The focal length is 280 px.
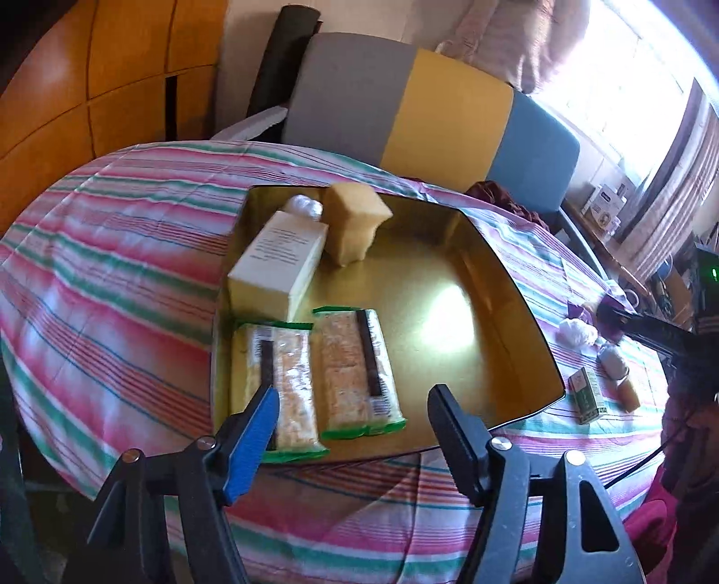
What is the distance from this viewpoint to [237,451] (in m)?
0.073

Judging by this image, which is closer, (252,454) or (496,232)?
(252,454)

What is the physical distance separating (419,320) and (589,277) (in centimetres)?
60.7

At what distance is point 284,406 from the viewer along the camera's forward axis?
0.550 ft

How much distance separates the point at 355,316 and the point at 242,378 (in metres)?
0.102

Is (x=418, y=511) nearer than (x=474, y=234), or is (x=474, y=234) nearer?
(x=418, y=511)

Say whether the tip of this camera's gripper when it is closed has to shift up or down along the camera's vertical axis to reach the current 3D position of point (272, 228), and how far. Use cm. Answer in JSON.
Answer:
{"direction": "up", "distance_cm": 10.9}

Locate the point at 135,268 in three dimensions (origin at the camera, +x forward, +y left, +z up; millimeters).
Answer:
(234, 243, 50)

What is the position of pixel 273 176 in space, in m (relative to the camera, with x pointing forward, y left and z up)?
(0.391, 0.128, 0.219)

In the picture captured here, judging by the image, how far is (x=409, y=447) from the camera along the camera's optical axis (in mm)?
195

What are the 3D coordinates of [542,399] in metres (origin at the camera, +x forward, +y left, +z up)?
(0.215, -0.184, -0.083)

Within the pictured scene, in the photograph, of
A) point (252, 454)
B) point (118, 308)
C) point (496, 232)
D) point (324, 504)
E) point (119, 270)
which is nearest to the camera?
point (252, 454)

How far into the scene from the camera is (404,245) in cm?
34.6

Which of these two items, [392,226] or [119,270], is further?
[392,226]

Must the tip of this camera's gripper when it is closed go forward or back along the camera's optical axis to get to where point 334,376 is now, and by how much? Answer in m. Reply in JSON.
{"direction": "forward", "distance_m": 0.065}

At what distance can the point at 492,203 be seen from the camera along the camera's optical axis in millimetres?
639

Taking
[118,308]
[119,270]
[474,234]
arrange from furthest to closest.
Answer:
[474,234]
[119,270]
[118,308]

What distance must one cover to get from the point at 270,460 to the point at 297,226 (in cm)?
19.1

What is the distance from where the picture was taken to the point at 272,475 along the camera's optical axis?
16.0cm

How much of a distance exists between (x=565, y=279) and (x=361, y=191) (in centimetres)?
47.6

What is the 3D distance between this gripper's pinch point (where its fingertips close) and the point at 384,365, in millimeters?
80

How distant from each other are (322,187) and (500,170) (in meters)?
0.869

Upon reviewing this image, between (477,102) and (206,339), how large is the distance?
1.049 m

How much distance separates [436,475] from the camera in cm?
18.1

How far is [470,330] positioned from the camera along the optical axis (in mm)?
282

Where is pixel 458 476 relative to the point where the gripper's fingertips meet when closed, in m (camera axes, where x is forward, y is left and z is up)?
(-0.058, -0.034, -0.017)

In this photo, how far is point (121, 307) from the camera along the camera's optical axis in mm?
203
